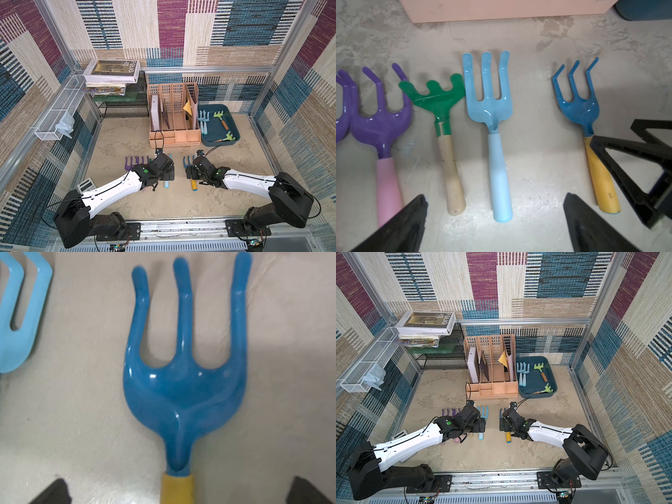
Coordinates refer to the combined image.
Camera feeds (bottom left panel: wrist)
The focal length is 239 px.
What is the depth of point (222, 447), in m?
0.14
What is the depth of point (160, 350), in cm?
15.3
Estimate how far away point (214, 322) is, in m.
0.15
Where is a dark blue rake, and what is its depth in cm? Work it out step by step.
Pixel: (184, 387)
Endpoints: (130, 410), (234, 415)
Span in pixels = sqrt((234 - 130)^2 + (415 - 410)^2) = 104 px
Real span: about 6.0 cm
Depth = focal length * real span / span in pixels = 239 * 6.0 / 104 = 13.8 cm
